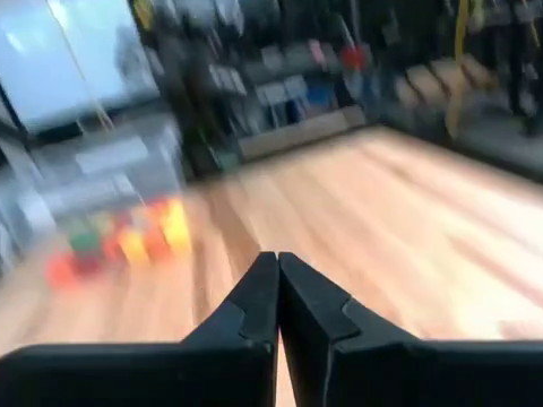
depth of the surface at (x=402, y=239)
Tell me briefly.
Estimated at 0.41 meters.

What's the depth to the surface at (x=541, y=112)? Tell me briefly.
2.67 meters, roughly.

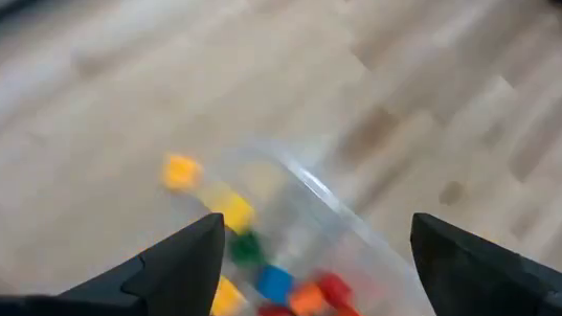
depth of the surface at (x=270, y=280)
Tell me briefly.
Estimated at 0.34 meters.

What's the depth to the surface at (x=413, y=66)? Tell me briefly.
0.47 meters, roughly.

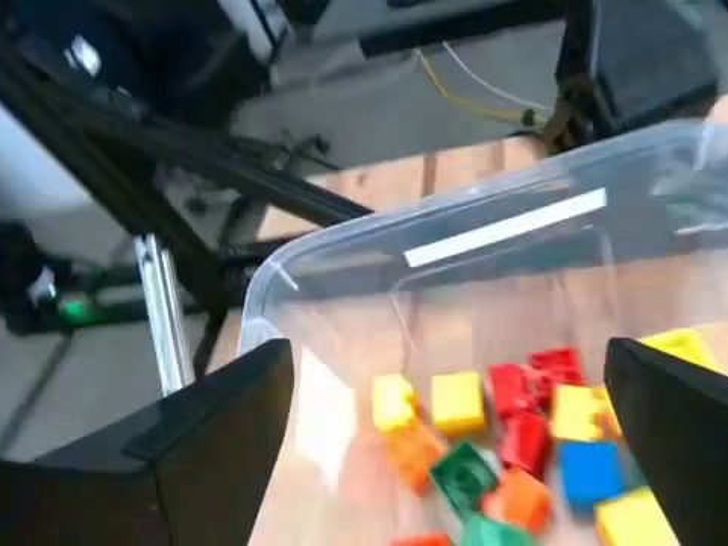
depth of the surface at (x=712, y=310)
Tell me briefly.
Estimated at 0.31 meters.

What's the depth to the surface at (x=47, y=308)? Tell me briefly.
0.56 meters, roughly.

